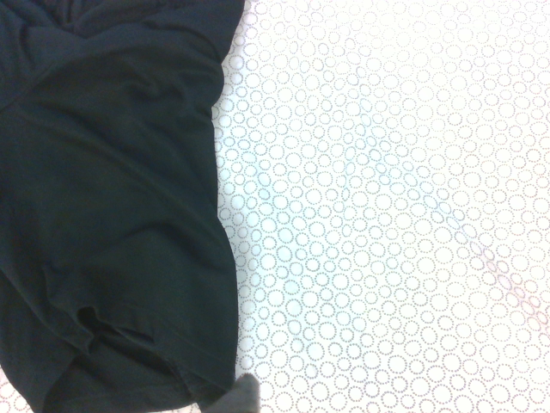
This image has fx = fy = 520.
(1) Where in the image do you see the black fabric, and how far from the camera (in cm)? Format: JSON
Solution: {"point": [111, 206], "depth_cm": 54}
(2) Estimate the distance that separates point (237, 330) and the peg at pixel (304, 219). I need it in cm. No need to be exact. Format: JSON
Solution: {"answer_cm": null}
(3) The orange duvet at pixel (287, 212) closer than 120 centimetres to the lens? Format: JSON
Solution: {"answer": null}
